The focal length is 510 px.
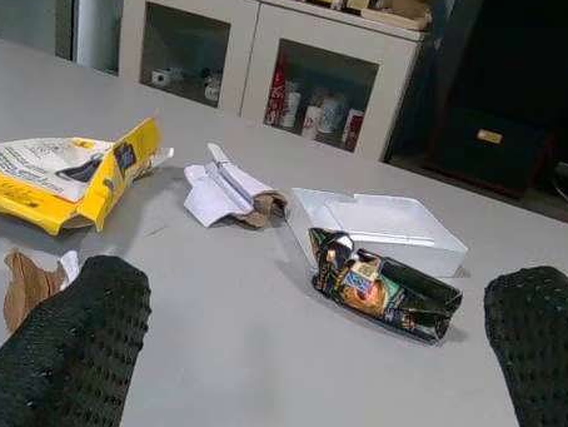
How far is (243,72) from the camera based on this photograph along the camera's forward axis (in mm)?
1200

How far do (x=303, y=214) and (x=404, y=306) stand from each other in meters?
0.136

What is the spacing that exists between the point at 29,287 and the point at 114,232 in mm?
122

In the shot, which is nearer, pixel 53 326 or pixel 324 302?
pixel 53 326

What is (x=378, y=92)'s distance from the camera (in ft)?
3.621

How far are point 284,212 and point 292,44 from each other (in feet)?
2.517

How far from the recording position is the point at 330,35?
3.614 feet

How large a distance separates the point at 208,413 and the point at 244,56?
1.043m

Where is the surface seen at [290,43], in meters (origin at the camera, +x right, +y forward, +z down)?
(0.015, 1.150, -0.377)

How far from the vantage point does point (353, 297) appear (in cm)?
36.0

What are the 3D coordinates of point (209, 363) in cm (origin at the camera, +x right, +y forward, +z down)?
(-4.3, 28.6, 8.6)

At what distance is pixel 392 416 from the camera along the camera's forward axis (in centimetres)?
27.9

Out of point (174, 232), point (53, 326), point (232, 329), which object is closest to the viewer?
point (53, 326)

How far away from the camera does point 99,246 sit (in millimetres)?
375

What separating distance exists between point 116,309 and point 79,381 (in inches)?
0.60

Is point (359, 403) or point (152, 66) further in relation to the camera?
point (152, 66)

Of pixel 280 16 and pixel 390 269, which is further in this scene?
pixel 280 16

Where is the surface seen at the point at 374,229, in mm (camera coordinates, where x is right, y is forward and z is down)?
(79, 441, 15)

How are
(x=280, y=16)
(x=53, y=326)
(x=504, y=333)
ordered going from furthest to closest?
(x=280, y=16)
(x=504, y=333)
(x=53, y=326)

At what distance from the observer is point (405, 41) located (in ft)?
3.444

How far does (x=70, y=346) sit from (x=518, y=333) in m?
0.073

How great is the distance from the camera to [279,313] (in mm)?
347

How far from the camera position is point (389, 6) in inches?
51.52
